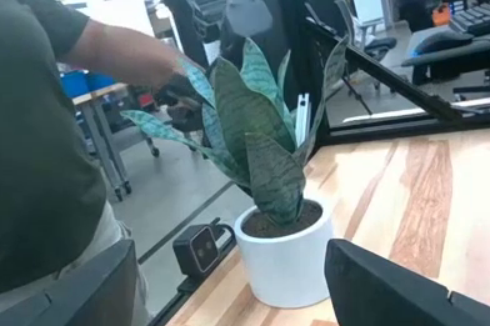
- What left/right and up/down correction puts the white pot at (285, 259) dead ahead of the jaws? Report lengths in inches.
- 2.8 inches to the right, 5.2 inches down
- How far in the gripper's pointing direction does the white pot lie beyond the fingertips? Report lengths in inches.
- around 8.6 inches
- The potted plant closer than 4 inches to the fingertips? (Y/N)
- N
